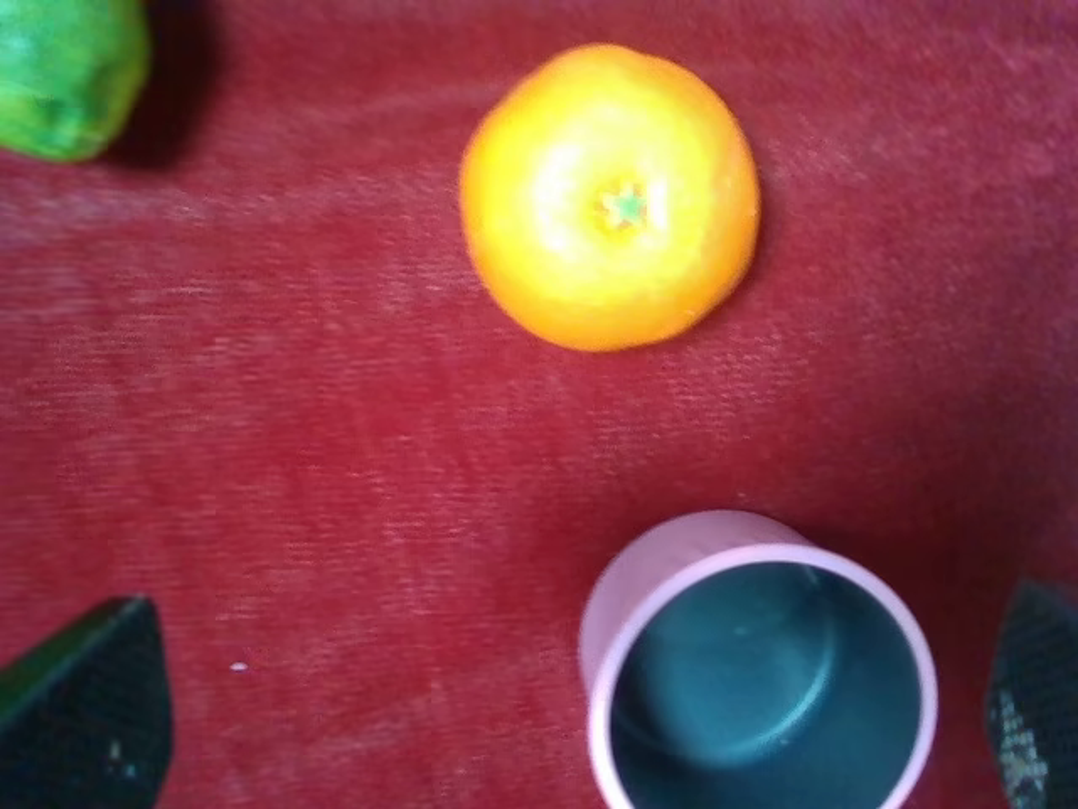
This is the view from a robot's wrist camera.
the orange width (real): 72 mm
